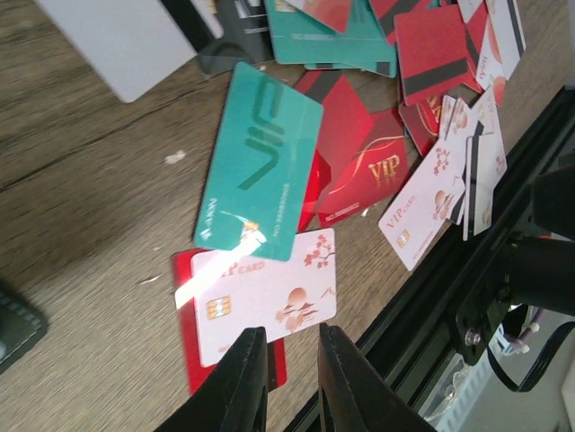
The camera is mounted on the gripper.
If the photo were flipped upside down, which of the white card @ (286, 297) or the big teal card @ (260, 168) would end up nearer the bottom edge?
the big teal card
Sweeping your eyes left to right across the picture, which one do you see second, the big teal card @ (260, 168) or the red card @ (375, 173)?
the red card
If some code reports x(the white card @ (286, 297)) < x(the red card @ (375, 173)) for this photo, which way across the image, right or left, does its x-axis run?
right
